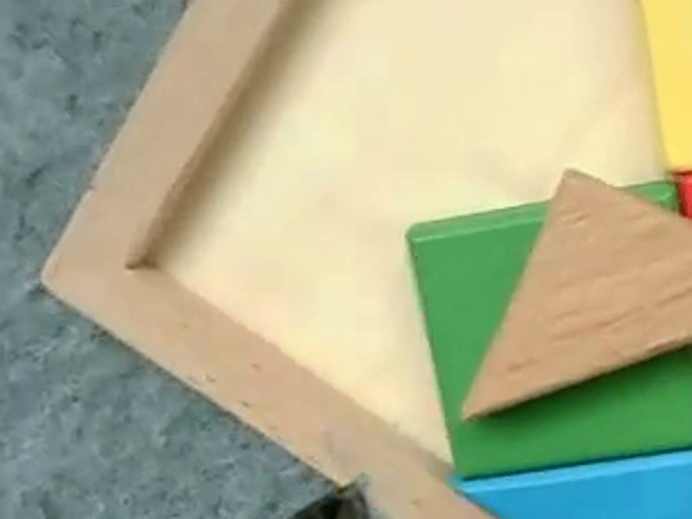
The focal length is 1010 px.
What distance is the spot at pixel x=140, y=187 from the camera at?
14.0 centimetres.
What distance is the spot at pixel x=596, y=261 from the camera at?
12.2 centimetres.
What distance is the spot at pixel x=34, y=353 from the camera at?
15.7 centimetres.
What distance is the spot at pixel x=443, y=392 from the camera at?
13.6 centimetres.
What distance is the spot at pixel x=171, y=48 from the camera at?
13.6 centimetres.
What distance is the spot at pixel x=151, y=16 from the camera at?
14.5 centimetres.
